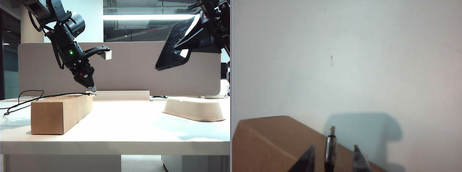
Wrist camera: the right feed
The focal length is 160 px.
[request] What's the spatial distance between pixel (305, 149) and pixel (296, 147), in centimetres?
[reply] 0.8 centimetres
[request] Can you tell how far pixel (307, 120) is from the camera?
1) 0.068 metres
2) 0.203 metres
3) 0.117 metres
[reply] 2
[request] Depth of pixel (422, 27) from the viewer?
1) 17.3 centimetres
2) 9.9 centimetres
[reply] 1
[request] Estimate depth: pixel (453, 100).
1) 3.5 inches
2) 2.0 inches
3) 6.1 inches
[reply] 3
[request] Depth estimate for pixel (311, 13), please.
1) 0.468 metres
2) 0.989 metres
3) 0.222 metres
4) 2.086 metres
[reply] 3
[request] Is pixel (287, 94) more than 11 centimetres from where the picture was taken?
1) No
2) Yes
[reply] 2
